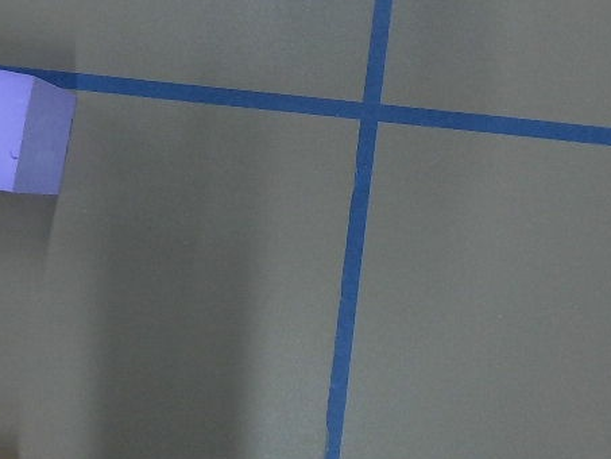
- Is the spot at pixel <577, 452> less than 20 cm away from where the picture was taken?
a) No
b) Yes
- a)
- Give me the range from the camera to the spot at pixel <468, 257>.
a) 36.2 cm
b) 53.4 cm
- a)
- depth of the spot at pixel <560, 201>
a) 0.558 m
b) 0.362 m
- b)
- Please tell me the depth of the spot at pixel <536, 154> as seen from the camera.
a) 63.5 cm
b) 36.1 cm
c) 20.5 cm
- b)
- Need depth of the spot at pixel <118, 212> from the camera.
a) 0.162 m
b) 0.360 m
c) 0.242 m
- b)
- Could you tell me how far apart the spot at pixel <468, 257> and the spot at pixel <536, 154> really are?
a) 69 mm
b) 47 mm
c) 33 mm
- a)
